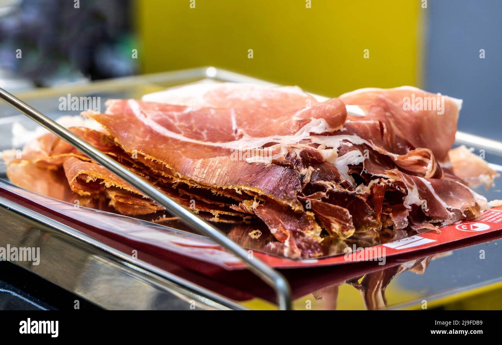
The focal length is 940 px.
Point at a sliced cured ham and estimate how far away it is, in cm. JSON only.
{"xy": [275, 164], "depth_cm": 44.4}
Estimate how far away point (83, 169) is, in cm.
47.0
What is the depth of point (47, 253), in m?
0.420
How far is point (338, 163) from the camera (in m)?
0.452
